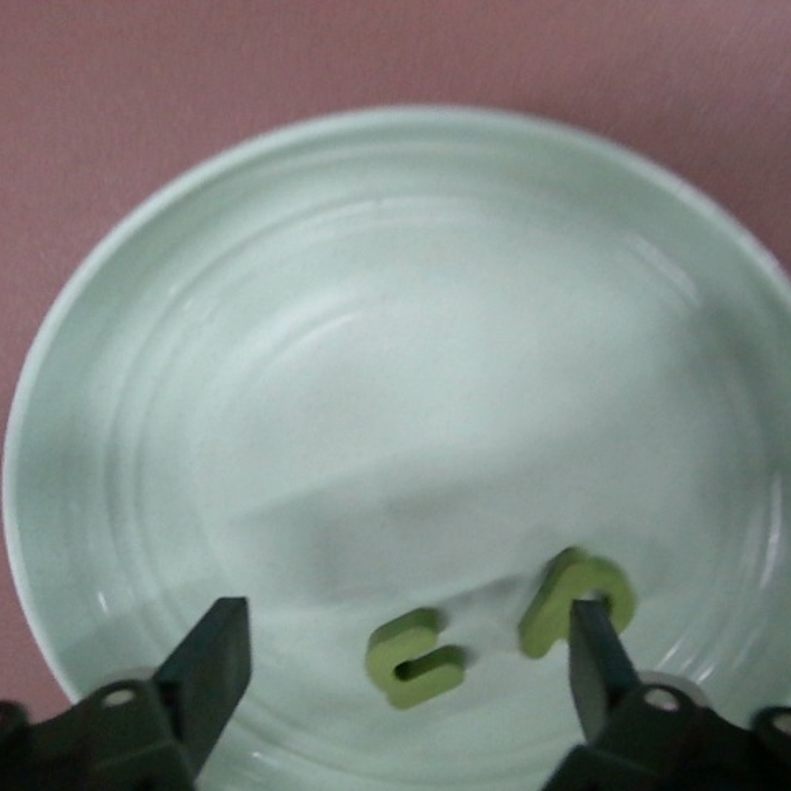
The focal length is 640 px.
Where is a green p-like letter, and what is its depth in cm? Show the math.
Position in the image: (407, 671)
Edges: (394, 619), (432, 696)
Size in pixels = sqrt((432 - 394)^2 + (696 - 619)^2) = 86 px
Real size: about 2.4 cm
Depth = focal length * real size / size in pixels = 640 * 2.4 / 86 = 17.9 cm
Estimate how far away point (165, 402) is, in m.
0.16
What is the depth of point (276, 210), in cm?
14.2
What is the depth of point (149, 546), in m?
0.17
